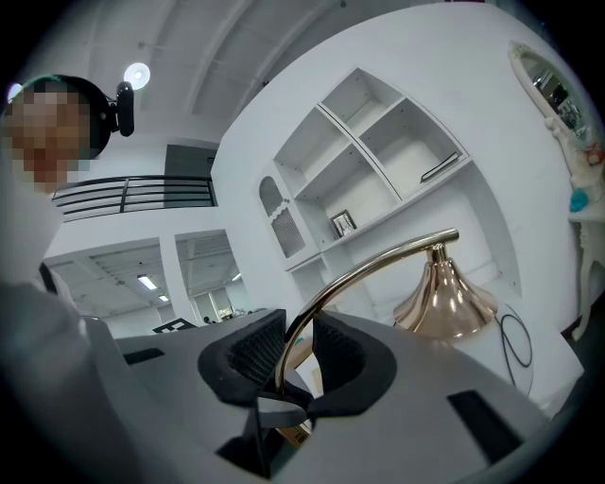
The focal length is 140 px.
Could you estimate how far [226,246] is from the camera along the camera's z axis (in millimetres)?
2916

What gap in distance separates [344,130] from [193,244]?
2724 mm

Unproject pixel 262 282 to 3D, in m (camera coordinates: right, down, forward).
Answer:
(-0.459, 0.490, 1.581)

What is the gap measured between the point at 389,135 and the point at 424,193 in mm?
340

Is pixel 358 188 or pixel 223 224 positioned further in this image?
pixel 223 224

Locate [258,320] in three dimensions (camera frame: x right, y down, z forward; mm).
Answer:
(-29, 53, 84)

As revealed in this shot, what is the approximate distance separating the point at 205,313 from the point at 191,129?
6084 mm

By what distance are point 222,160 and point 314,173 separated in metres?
1.945

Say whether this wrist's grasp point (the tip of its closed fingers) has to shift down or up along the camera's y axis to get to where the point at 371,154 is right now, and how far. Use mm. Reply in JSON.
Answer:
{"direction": "up", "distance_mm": 377}

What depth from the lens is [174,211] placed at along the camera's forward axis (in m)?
1.669

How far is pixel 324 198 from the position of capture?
2.942ft

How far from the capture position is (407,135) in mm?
515

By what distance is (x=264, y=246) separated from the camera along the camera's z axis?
4.768 feet

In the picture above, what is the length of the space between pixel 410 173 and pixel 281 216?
0.726m

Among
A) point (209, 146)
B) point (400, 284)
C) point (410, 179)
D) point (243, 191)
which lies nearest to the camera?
point (410, 179)

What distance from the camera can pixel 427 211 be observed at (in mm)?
540

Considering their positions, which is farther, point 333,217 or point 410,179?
point 333,217

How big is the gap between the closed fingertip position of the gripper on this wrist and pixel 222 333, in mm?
56

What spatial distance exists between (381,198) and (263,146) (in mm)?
1242

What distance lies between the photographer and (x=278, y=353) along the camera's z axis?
9.3 cm

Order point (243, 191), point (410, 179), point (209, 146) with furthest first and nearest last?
1. point (209, 146)
2. point (243, 191)
3. point (410, 179)

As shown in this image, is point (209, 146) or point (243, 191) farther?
point (209, 146)

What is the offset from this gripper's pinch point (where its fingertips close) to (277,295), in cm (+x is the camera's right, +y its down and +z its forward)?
(-24.9, 52.7, 131.2)

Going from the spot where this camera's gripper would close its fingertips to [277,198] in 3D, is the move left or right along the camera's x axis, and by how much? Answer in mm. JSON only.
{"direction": "left", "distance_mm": 142}

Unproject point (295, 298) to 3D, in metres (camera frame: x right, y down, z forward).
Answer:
(-0.060, 0.531, 1.239)

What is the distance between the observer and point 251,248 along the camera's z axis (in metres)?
1.632

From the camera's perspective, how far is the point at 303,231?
71.7cm
